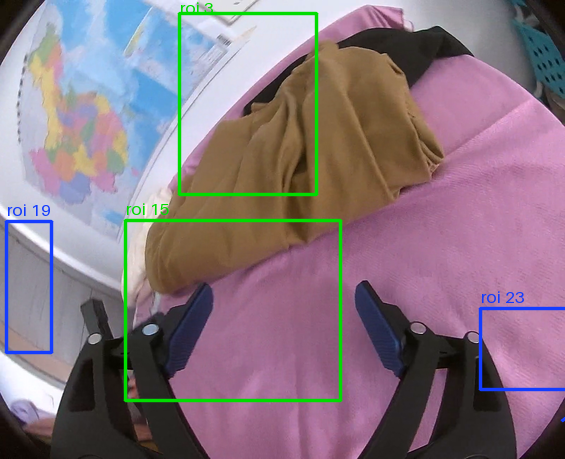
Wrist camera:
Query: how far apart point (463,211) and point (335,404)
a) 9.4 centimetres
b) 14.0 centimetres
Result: b)
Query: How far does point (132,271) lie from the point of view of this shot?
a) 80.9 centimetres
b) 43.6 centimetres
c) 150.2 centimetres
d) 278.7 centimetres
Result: b)
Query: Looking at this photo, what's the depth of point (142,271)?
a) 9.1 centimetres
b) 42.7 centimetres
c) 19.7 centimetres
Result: b)
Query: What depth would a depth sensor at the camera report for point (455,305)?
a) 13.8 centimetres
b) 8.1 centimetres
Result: b)
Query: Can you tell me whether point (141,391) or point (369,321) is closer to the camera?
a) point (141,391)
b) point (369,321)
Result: a)
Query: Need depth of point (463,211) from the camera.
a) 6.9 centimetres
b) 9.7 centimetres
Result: b)
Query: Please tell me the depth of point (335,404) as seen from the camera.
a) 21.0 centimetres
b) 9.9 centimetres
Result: b)
